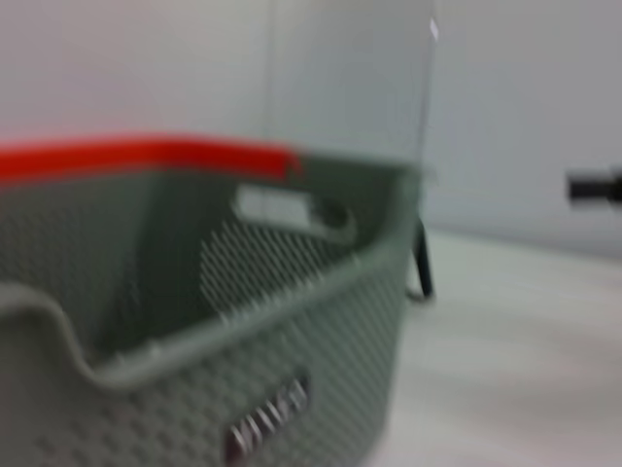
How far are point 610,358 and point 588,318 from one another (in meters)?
0.093

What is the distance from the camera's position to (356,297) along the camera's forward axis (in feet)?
0.983

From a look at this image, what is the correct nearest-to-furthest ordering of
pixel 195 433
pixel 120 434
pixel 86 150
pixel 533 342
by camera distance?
pixel 120 434
pixel 195 433
pixel 86 150
pixel 533 342

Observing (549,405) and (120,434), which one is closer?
(120,434)

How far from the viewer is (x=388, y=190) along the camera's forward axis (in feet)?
1.306

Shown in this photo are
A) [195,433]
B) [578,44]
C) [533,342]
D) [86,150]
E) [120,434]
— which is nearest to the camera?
[120,434]

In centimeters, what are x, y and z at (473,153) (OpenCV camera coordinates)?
(26.2, -13.1, 92.2)

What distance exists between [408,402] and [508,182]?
551mm

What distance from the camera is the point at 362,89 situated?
784 mm

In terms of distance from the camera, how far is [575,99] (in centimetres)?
83.7

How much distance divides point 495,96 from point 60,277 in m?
0.687

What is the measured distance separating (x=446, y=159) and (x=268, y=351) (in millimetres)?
764

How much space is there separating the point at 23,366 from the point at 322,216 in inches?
17.78

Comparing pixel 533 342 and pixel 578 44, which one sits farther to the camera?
pixel 578 44

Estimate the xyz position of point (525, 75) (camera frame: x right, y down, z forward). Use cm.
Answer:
(31.8, -23.5, 86.2)

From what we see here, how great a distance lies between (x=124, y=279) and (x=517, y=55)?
25.88 inches

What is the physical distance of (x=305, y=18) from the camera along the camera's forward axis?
0.647 m

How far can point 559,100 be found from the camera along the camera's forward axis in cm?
84.8

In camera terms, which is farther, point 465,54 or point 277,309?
point 465,54

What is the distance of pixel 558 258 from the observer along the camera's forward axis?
82.2 centimetres

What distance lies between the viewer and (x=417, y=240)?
0.575 metres

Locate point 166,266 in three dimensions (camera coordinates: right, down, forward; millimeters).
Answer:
(-117, 24, 504)

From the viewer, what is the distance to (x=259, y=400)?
243mm
